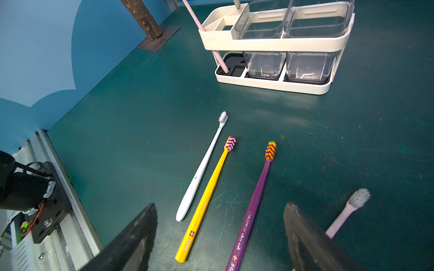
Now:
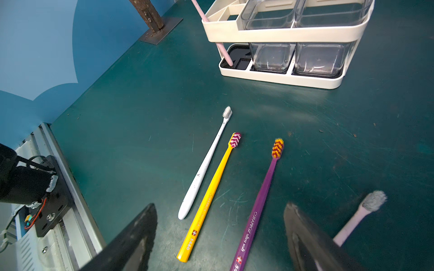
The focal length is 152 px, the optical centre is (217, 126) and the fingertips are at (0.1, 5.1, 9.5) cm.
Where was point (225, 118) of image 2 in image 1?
[221, 123]
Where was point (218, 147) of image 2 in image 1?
[215, 151]
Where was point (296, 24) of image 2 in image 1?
[285, 35]
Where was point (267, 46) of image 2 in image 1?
[260, 54]
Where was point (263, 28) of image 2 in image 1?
[256, 38]
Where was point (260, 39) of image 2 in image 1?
[253, 48]
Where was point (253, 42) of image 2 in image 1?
[247, 50]
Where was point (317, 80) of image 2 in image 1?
[307, 86]
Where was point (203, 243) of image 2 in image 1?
[200, 244]
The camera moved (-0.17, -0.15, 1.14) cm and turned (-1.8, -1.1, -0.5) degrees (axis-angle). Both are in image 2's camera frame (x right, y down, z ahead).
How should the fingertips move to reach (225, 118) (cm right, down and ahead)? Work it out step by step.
Match in image 1: (221, 123)
Lens distortion: small
Corrected for the turn = (221, 123) rotated by (1.8, 1.1, 0.5) degrees = (224, 118)
Parallax in x = 224 - 225 = -1 px, too small to triangulate
Estimated depth ~ 28.1 cm
Right of the camera = (x - centre x) * depth / focal length = (225 - 217) * 28.1 / 152 = 1.5 cm
Down from the camera = (y - centre y) * depth / focal length = (118 - 126) * 28.1 / 152 = -1.5 cm
From the fingertips = (right, down, depth) - fingertips = (1.5, -1.5, 28.1) - (0.1, 5.1, 9.5) = (1.4, -6.6, 18.6) cm
If I closed now, would that point be between the fingertips? no
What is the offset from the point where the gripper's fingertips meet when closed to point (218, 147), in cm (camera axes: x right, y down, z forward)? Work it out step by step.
Match in image 1: (215, 151)
Lens distortion: small
Corrected for the turn = (215, 151) rotated by (1.8, 1.1, 0.5) degrees = (218, 146)
Parallax in y = 146 - 147 = -1 px, too small to triangulate
Estimated depth ~ 26.4 cm
Right of the camera ~ 0.3 cm
Down from the camera ~ 3.4 cm
From the fingertips = (right, down, depth) - fingertips = (0.3, 3.4, 26.4) - (0.1, 5.1, 9.5) = (0.2, -1.7, 16.9) cm
If I closed now, would that point be between the fingertips? no
